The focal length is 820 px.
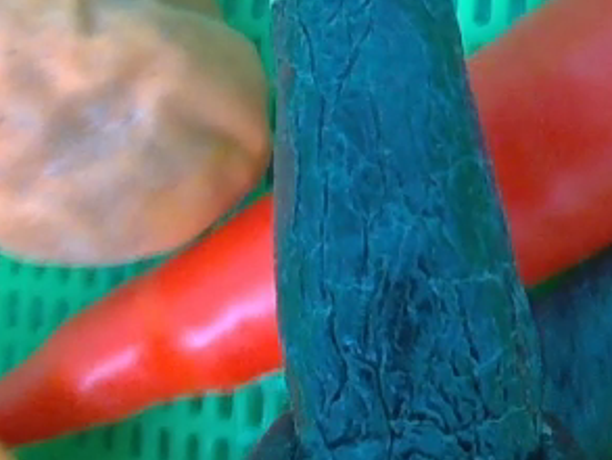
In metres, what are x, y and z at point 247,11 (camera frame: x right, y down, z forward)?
(-0.012, -0.046, 0.171)

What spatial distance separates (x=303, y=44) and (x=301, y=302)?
27 mm

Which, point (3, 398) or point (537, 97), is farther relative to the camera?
point (3, 398)

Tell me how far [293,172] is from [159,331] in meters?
0.074

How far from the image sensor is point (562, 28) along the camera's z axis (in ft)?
0.389

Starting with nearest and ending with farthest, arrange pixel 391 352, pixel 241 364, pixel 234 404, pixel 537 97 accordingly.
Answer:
pixel 391 352, pixel 537 97, pixel 241 364, pixel 234 404

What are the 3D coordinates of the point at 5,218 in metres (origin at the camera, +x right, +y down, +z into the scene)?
(-0.046, -0.002, 0.131)

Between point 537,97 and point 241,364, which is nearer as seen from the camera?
point 537,97

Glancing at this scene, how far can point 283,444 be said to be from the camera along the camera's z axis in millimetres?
81

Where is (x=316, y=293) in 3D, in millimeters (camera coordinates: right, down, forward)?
(1, 6, 79)

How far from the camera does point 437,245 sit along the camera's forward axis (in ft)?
0.253

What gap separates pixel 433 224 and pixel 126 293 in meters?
0.091

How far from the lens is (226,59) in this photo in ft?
0.442

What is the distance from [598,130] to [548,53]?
0.046ft

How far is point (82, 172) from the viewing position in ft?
0.422

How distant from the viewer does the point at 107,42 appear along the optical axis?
4.94 inches

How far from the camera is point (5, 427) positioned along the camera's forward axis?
0.167 metres

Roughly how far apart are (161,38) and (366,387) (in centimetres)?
7.4

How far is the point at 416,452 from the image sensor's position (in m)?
0.074

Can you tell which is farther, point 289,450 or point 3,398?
point 3,398

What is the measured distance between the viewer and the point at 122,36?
0.126 meters

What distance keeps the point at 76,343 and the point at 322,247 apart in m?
0.093

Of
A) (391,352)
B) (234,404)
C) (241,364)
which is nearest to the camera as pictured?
(391,352)
